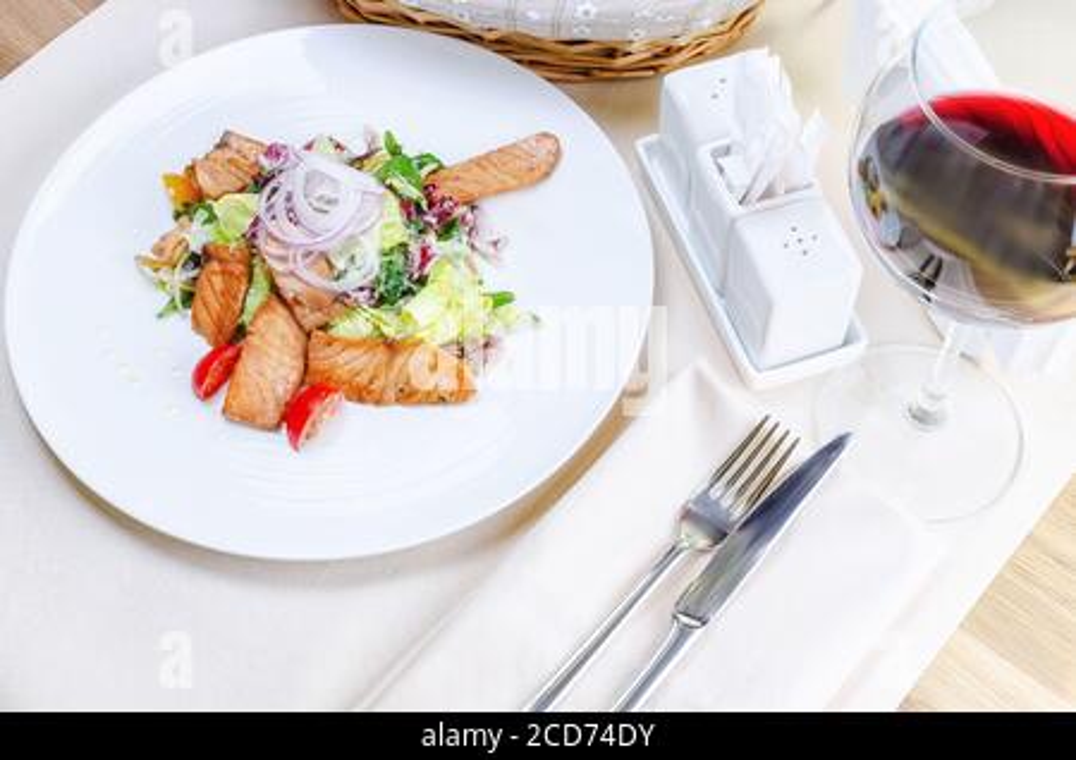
1. Let me know the depth of the folded white napkin located at [622, 541].
876 mm
2. Distance, the grilled salmon fillet located at [388, 371] to the fork located at [689, 538]?
158 mm
3. i need the depth for the point at [347, 524]
878 mm
